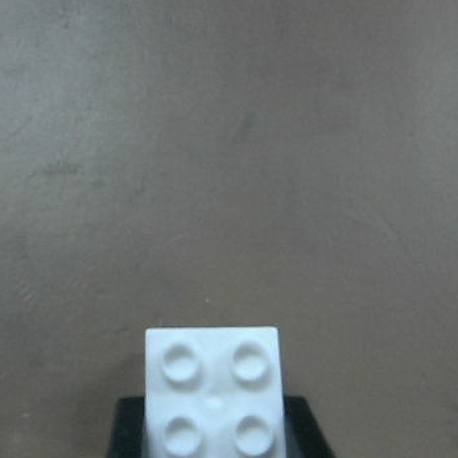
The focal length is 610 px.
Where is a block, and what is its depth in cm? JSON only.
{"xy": [214, 399], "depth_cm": 14.3}
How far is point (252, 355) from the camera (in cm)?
14.7
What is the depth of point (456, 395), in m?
0.168
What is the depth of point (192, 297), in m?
0.173
